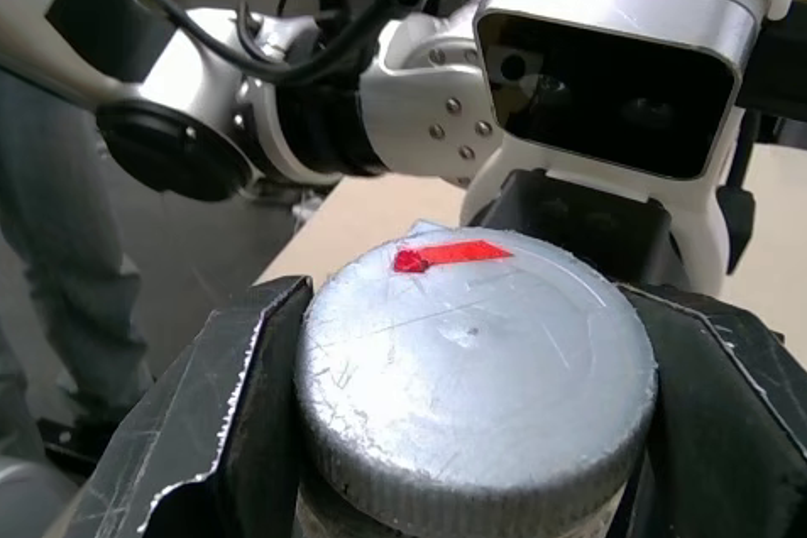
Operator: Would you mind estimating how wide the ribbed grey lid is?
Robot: 42 millimetres
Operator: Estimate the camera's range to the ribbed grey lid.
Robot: 77 millimetres
